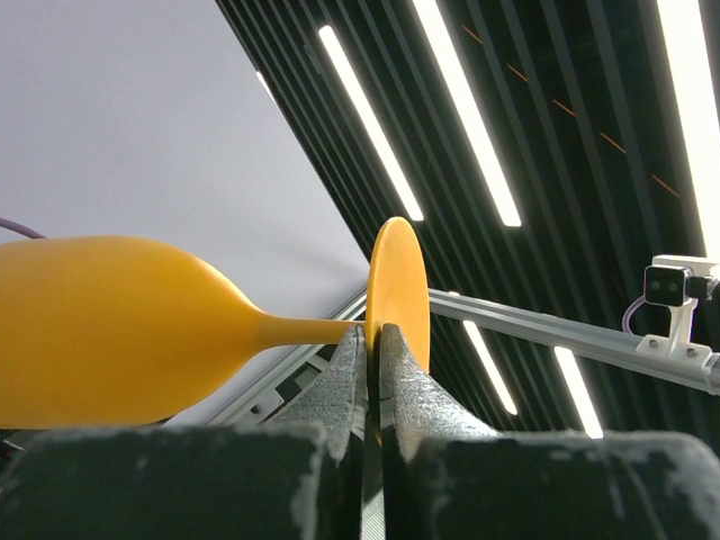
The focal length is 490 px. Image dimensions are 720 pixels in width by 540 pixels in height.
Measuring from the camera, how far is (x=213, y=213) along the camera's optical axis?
0.850 m

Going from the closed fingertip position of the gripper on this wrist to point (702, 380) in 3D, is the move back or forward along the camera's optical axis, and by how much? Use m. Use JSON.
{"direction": "forward", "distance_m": 0.330}

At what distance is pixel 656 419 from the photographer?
7.652ft

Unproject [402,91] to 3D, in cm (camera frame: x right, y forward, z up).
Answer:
(20.3, 231.4, 85.2)

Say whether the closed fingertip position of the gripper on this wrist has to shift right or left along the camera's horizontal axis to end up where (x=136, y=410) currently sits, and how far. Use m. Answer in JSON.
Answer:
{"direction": "left", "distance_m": 0.078}

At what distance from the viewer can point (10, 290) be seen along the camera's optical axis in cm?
15.1

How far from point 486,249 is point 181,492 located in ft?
8.594

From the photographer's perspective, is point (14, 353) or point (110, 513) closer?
point (110, 513)

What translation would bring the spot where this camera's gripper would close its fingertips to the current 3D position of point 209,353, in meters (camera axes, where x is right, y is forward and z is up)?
(-0.054, 0.012, -0.008)

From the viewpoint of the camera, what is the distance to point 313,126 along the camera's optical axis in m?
3.094

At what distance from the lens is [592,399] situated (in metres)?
2.553

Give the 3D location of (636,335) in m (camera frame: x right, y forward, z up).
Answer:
(0.319, 0.543, -0.076)

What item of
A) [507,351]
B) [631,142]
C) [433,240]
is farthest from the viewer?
[507,351]

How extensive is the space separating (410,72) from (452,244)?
3.187 feet

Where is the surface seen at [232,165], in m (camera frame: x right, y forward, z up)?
(-0.221, 0.857, 0.181)

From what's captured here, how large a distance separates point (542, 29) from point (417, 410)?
191.0cm

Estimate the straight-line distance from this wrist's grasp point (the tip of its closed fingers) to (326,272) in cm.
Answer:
82.1

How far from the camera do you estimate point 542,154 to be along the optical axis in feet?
6.325

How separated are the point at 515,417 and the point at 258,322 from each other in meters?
3.566

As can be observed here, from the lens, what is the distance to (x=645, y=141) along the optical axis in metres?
1.518

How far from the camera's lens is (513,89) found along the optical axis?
1833mm

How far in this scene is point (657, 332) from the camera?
576 millimetres

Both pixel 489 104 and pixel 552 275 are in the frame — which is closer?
pixel 489 104

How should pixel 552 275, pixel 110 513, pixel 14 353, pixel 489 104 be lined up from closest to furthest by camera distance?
pixel 110 513 < pixel 14 353 < pixel 489 104 < pixel 552 275

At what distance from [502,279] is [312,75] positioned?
1587 mm

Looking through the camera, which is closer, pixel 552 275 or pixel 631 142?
pixel 631 142

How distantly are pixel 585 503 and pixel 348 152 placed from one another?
3.046 meters
